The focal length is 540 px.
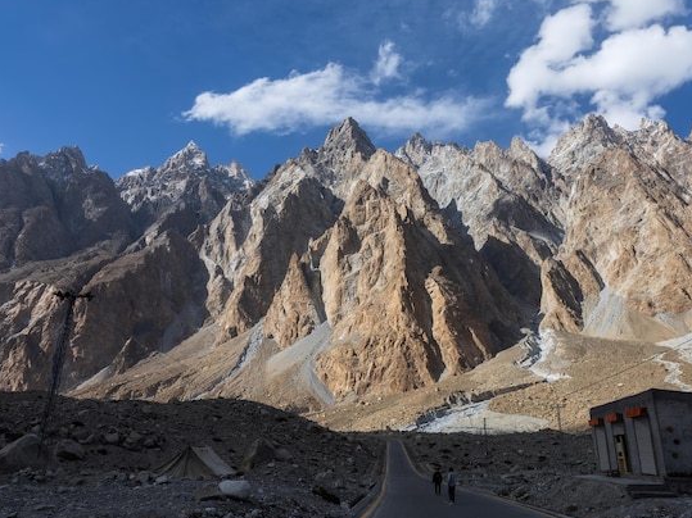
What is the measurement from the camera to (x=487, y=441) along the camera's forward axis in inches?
1987

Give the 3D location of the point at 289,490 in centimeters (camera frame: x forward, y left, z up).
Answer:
(1521, 159, -657)

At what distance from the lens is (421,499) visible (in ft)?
68.6

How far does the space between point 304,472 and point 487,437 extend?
120ft

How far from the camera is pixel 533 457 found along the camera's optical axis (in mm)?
42109

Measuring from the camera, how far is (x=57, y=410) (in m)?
25.4

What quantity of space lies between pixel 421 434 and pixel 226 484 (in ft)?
175

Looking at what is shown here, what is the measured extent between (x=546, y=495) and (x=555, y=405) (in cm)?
6018

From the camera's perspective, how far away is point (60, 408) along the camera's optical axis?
85.4 ft

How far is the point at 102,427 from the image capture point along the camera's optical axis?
78.7 feet

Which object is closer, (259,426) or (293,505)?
(293,505)

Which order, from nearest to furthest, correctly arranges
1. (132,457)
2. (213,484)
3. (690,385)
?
1. (213,484)
2. (132,457)
3. (690,385)

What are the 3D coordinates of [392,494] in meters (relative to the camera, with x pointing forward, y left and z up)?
(22.68, -1.97, -10.00)

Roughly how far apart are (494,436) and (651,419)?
36.5 meters

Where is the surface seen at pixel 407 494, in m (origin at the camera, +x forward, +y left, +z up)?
(23.22, -2.69, -10.25)

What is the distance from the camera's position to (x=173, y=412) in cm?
2973

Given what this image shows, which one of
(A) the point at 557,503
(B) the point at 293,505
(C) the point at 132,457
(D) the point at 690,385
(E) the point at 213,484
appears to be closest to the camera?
(B) the point at 293,505

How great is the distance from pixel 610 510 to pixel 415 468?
27.7 metres

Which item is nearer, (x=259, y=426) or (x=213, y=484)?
(x=213, y=484)

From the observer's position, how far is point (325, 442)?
35020mm

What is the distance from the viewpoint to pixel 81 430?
23495 millimetres

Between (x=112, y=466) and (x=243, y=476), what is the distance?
6.31 meters

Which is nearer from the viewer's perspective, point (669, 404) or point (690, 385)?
point (669, 404)
